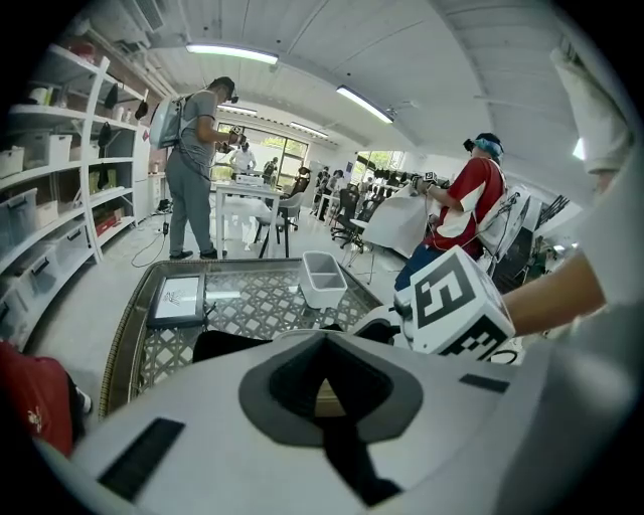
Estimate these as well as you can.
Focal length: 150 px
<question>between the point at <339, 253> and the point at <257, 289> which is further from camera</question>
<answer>point at <339, 253></answer>
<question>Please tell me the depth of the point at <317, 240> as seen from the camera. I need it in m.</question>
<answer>2.73</answer>
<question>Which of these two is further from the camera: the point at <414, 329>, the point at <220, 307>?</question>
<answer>point at <220, 307></answer>
